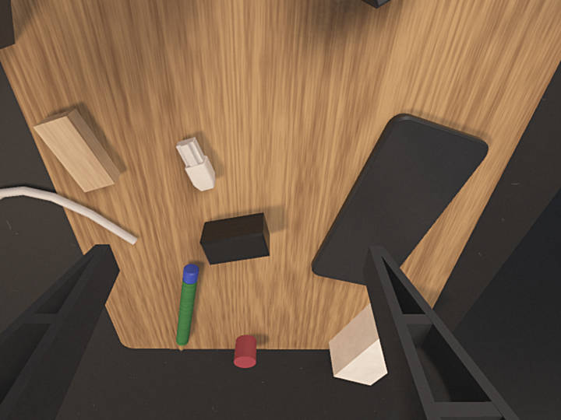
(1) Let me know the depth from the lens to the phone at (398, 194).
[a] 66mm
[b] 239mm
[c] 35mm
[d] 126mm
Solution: b
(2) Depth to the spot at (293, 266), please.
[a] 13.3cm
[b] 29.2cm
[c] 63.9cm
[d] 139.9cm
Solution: b
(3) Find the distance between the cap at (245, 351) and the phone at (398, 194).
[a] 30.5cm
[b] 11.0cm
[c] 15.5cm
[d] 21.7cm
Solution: d
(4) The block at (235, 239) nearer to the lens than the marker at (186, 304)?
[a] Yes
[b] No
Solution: a
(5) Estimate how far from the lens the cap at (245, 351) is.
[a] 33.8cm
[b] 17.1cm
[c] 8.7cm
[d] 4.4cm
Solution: a
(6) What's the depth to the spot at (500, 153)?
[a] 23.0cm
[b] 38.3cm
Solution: a
